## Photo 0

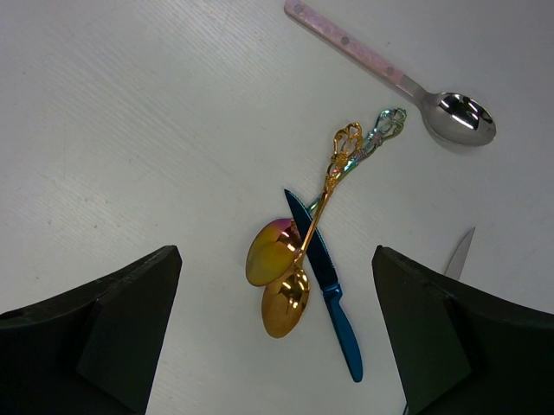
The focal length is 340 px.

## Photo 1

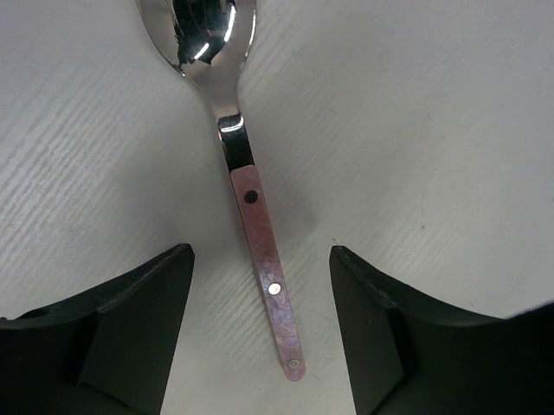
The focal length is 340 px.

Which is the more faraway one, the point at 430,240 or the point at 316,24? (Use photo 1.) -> That would be the point at 430,240.
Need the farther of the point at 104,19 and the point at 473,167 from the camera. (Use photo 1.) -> It would be the point at 473,167.
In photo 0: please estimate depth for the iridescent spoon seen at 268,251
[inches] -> Approximately 11.7 inches.
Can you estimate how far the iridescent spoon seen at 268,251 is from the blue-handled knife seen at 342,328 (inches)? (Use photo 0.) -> Looks like 4.6 inches.
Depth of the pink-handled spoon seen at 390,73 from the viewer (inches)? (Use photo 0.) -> Approximately 11.6 inches.
